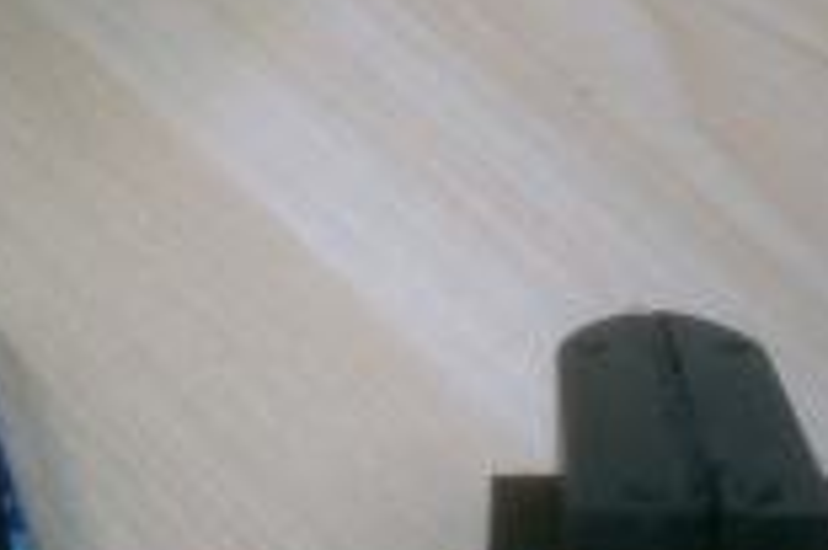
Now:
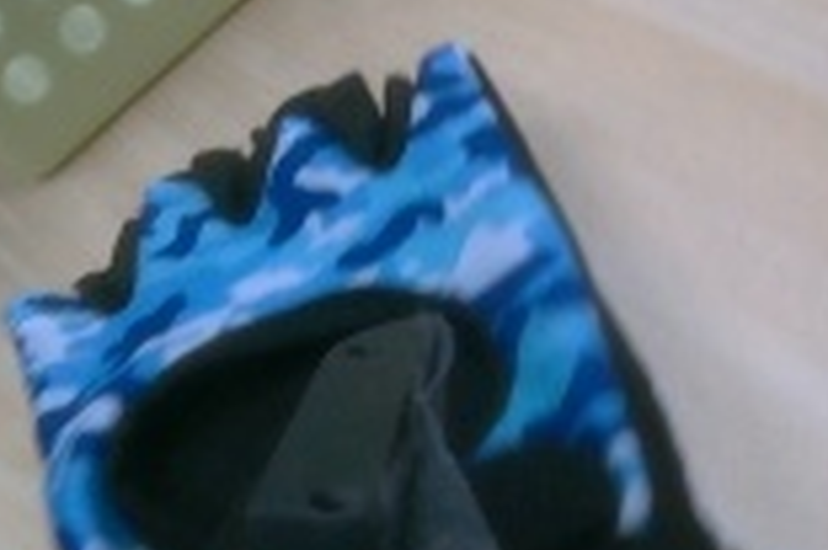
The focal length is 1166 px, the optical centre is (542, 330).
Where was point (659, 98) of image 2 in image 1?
[228, 313]
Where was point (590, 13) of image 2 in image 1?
[173, 160]
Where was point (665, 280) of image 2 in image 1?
out of view
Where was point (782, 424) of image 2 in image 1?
out of view
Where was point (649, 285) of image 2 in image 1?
out of view
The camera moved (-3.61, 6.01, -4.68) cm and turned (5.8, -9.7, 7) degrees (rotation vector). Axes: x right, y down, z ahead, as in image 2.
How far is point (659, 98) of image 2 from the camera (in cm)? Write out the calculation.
Match in image 1: (228, 313)
Lens distortion: small
Corrected for the turn = (228, 313) rotated by (-5.8, 9.7, -7) degrees = (438, 456)
Disparity in y = 456 - 98 = 358 px
Pixels from centre = 456 - 330 = 126 px
Depth = (focal length * move down - pixels from centre * move ahead) / disparity = (1166 * 6.01 - 126 * (-4.68)) / 358 = (7007.66 - (-589.68)) / 358 = 7597.34 / 358 = 21.2 cm
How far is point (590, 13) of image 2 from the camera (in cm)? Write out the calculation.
Match in image 1: (173, 160)
Lens distortion: small
Corrected for the turn = (173, 160) rotated by (-5.8, 9.7, -7) degrees = (373, 316)
Disparity in y = 316 - 13 = 303 px
Pixels from centre = 316 - 330 = -14 px
Depth = (focal length * move down - pixels from centre * move ahead) / disparity = (1166 * 6.01 - (-14) * (-4.68)) / 303 = (7007.66 - 65.52) / 303 = 6942.14 / 303 = 22.9 cm
